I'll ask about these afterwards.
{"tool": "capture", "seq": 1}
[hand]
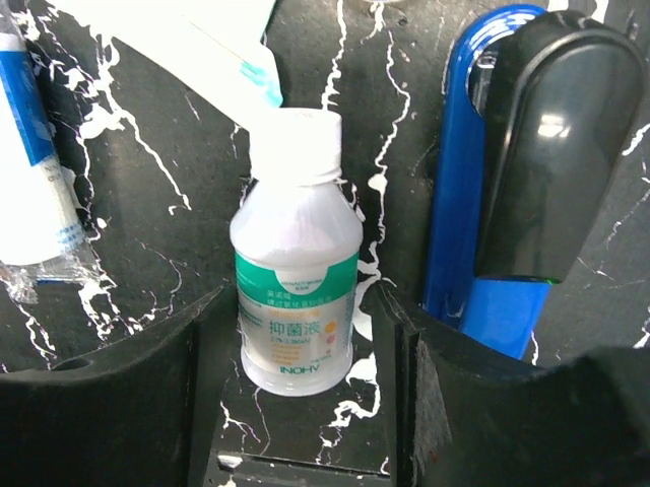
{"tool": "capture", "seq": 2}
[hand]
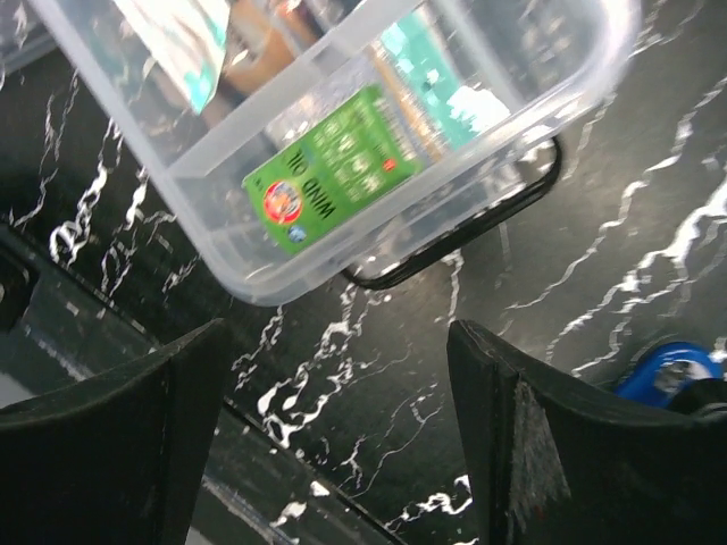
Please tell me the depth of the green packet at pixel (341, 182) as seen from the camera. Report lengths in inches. 5.9 inches.
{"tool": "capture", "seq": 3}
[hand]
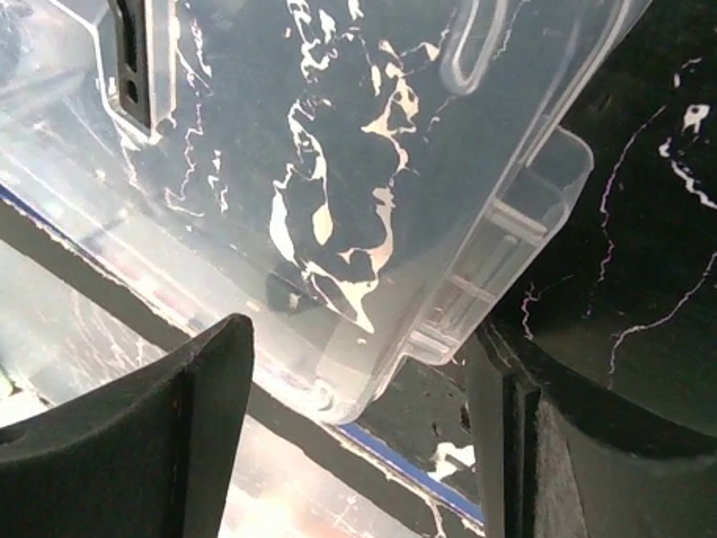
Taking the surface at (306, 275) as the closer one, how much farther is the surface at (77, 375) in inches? 13.0 inches.
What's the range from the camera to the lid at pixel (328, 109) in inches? 5.3 inches.
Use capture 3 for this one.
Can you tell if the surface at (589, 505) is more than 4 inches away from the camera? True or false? False.
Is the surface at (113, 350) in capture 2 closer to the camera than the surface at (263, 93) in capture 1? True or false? False.
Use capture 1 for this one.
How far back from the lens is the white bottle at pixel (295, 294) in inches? 5.1 inches.
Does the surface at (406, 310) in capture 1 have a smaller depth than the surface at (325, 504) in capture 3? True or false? True.
